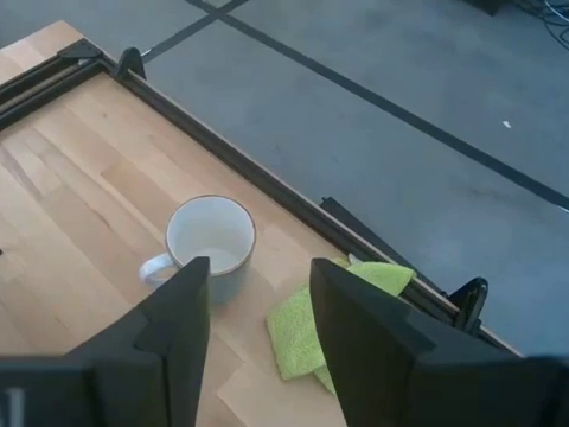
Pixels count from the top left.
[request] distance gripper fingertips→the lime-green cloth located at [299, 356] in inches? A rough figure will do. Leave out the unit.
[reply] 13
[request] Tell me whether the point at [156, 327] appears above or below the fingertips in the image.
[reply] below
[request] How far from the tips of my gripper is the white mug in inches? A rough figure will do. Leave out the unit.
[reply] 12
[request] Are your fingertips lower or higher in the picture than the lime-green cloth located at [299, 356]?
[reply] higher
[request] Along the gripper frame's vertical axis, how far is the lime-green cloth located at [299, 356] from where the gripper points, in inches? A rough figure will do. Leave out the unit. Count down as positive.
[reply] 9
